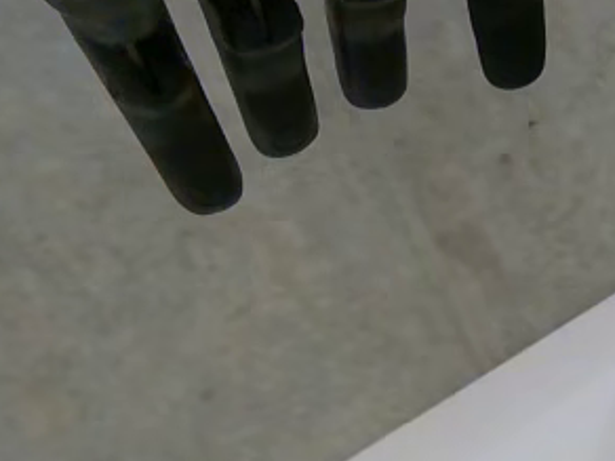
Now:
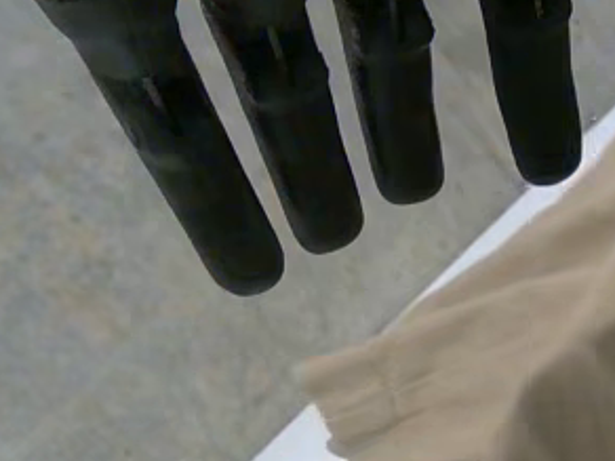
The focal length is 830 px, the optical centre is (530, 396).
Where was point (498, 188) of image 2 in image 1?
[459, 368]
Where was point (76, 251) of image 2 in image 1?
[41, 346]
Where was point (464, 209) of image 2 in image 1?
[424, 381]
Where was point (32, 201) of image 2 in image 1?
[13, 292]
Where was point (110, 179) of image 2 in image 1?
[94, 288]
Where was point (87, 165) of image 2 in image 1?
[76, 270]
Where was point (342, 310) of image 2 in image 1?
[283, 451]
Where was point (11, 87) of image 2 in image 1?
[26, 188]
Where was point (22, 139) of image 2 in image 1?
[21, 236]
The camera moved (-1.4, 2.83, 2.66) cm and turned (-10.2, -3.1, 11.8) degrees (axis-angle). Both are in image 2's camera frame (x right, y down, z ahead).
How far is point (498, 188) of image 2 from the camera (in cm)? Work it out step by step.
Match in image 1: (459, 368)
Lens distortion: small
With the camera's turn undone = (459, 368) rotated by (10.2, 3.1, -11.8) degrees = (483, 230)
Parallax in y = 230 - 188 = 42 px
Pixels from centre = 230 - 396 = -166 px
Depth = (focal length * move down - pixels from centre * move ahead) / parallax = (830 * 2.83 - (-166) * 2.66) / 42 = (2348.9 - (-441.56)) / 42 = 2790.46 / 42 = 66.4 cm
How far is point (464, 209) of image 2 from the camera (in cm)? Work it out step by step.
Match in image 1: (424, 381)
Lens distortion: small
With the camera's turn undone = (424, 381) rotated by (10.2, 3.1, -11.8) degrees = (452, 251)
Parallax in y = 251 - 209 = 42 px
Pixels from centre = 251 - 396 = -145 px
Depth = (focal length * move down - pixels from centre * move ahead) / parallax = (830 * 2.83 - (-145) * 2.66) / 42 = (2348.9 - (-385.7)) / 42 = 2734.6 / 42 = 65.1 cm
